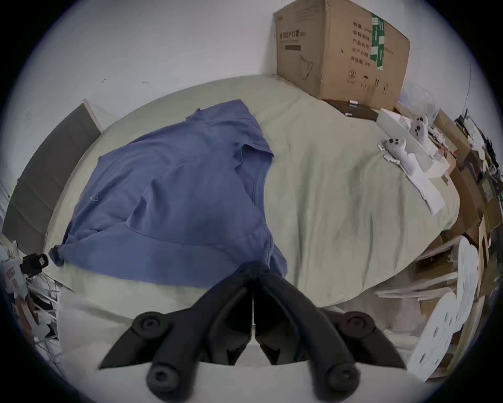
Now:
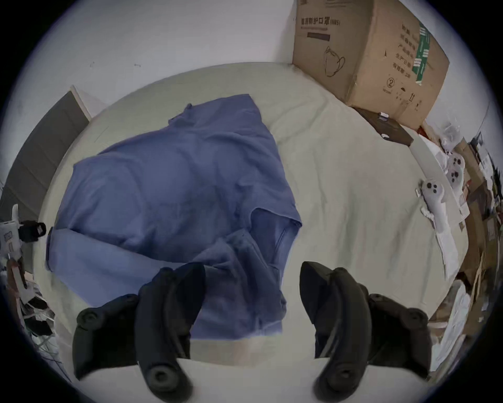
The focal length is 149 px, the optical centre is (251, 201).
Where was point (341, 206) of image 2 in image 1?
[302, 149]
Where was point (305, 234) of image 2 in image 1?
[277, 162]
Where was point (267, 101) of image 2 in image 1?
[254, 102]
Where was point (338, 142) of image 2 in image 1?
[304, 120]
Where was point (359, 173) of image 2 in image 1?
[318, 134]
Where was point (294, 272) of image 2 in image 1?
[272, 181]
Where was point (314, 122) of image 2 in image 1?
[287, 110]
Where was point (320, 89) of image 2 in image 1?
[296, 90]
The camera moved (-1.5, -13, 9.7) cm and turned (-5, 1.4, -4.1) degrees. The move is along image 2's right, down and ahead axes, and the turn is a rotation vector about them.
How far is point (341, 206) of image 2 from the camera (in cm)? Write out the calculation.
Match in image 1: (302, 149)
Lens distortion: too large to triangulate
Depth by eye ~ 17.8 cm
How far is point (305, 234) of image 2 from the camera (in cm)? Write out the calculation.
Match in image 1: (277, 162)
Lens distortion: small
Without the rotation = (277, 162) rotated by (5, -1.4, 4.1) degrees = (277, 150)
Shift in y = 150 - 234 = -84 px
Pixels from centre = 150 - 201 = -51 px
Depth = (focal length * move down - pixels from centre * move ahead) / shift = (149 * (-13) - (-51) * 9.7) / (-84) = (-1937 - (-494.7)) / (-84) = -1442.3 / (-84) = 17.2 cm
